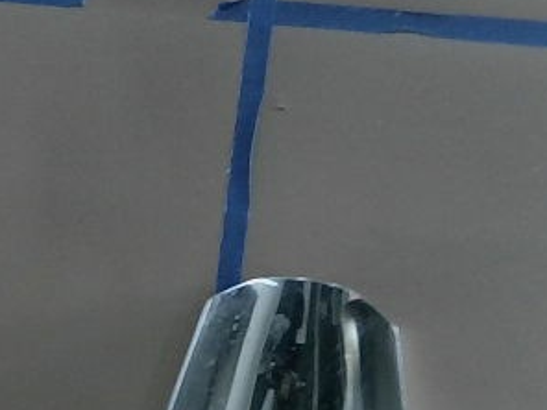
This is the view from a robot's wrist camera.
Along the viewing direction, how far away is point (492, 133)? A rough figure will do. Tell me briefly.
13 inches.
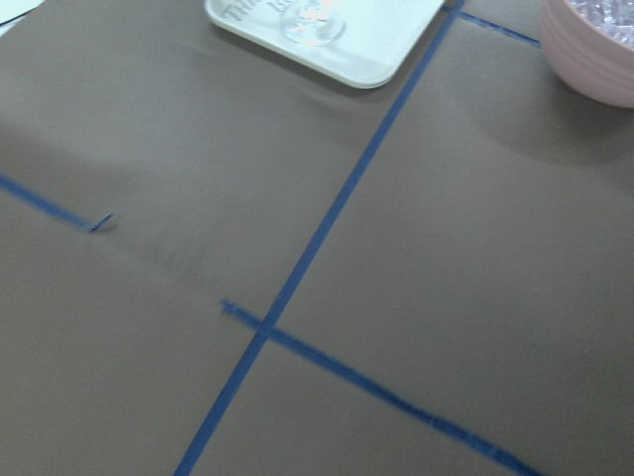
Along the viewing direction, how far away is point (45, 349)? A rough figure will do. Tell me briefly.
13 inches.
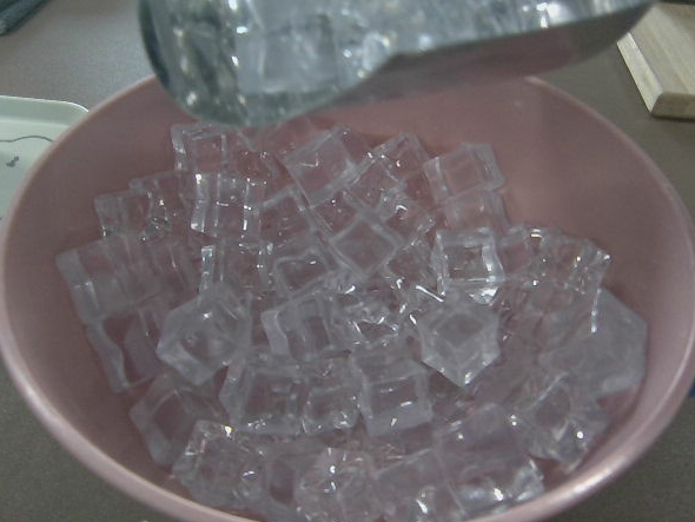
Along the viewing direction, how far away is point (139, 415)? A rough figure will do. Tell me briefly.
7 inches.
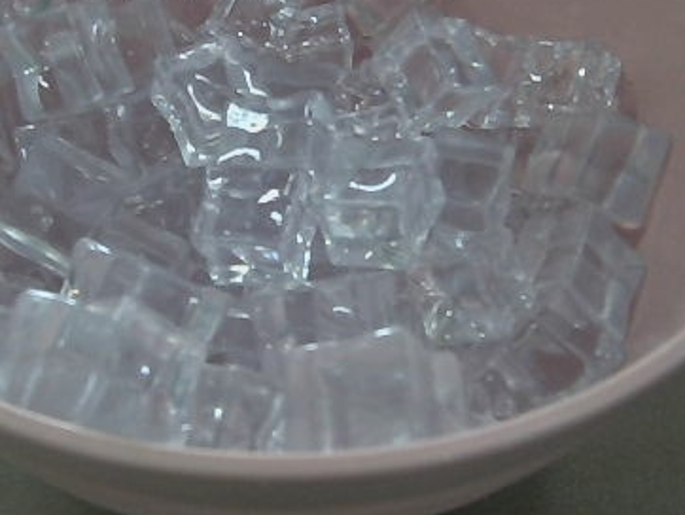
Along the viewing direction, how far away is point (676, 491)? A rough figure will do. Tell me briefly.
9 inches.
